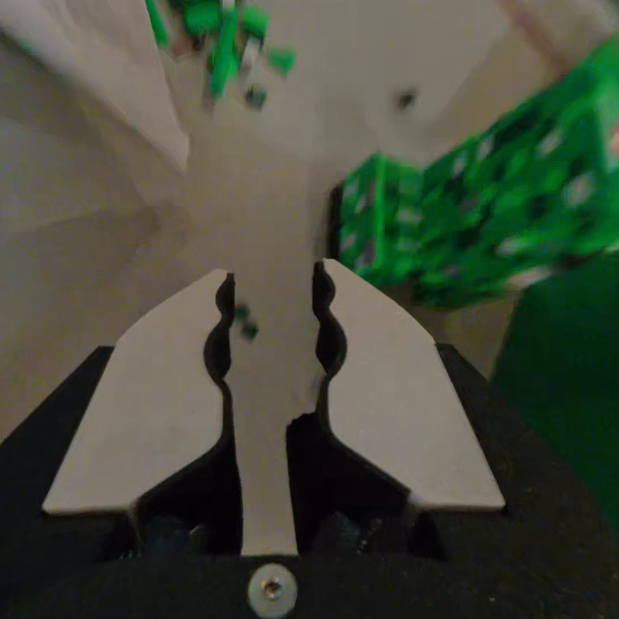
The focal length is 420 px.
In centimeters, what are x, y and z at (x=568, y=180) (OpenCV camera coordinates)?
(9.8, -4.9, 16.6)

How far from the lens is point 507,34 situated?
0.401 m

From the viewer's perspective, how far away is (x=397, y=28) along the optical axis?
33.7cm

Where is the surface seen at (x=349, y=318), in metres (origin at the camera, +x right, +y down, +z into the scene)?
(0.009, 0.002, 0.103)

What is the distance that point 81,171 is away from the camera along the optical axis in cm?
20.8

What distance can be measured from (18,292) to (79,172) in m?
0.069

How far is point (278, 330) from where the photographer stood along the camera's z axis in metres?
0.240

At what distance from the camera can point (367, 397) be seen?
82 millimetres

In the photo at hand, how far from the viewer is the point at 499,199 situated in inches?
7.65

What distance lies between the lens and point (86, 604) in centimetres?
4.7

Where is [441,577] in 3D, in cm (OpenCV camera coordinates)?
(1.6, 3.3, 5.3)

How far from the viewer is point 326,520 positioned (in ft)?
0.692

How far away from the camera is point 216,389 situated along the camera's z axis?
8.2cm

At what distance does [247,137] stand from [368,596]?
0.254 m
